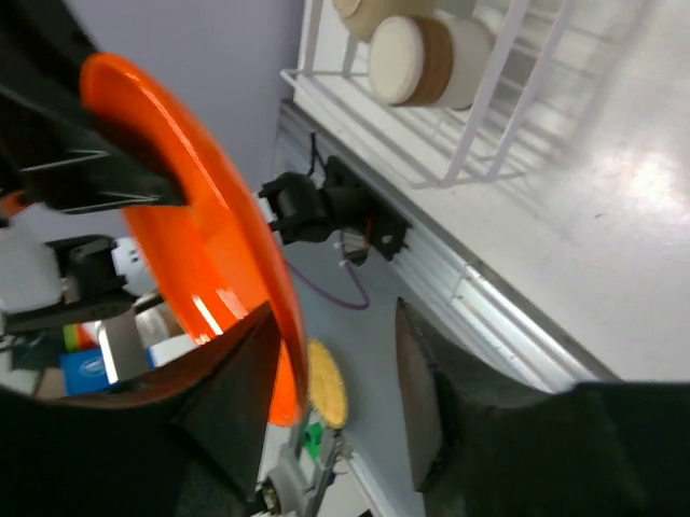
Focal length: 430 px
<question>In terms of distance to the camera, which is greater: the surface at (x=237, y=49) or the surface at (x=377, y=95)? Use a full sentence.</question>
<answer>Of the two, the surface at (x=237, y=49) and the surface at (x=377, y=95), the farther is the surface at (x=237, y=49).</answer>
<question>What's the depth of the surface at (x=492, y=89) in this frame? Use a full sentence.</question>
<answer>The camera is separated from the surface at (x=492, y=89) by 0.300 m.</answer>
<question>What's the depth to the surface at (x=367, y=260)? Use a full sentence.</question>
<answer>The distance from the camera to the surface at (x=367, y=260) comes out to 0.652 m.</answer>
